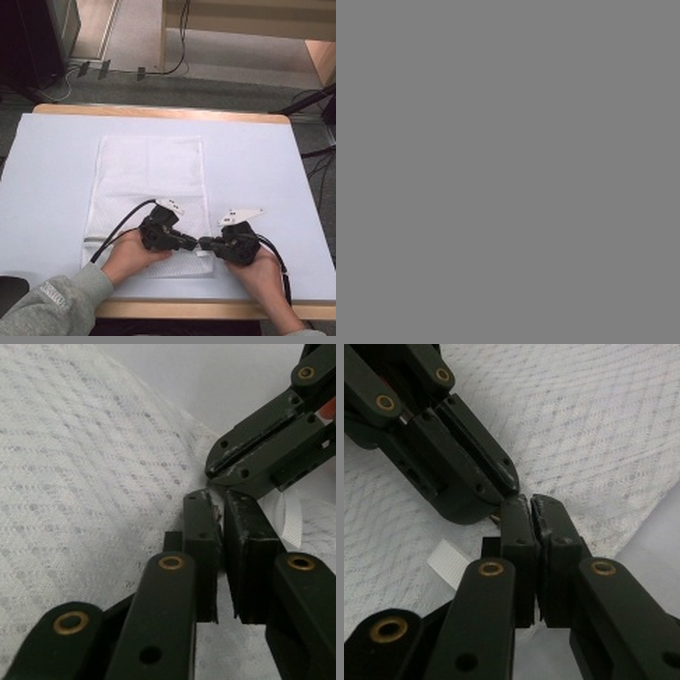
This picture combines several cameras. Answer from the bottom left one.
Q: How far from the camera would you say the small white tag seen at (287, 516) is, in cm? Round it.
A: 10 cm
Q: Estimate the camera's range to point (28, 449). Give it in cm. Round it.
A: 10 cm
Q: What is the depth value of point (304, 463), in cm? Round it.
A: 10 cm
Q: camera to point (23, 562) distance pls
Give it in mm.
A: 86 mm
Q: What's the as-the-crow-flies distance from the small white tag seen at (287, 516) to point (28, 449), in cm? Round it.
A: 9 cm
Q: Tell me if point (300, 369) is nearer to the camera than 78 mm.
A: nope
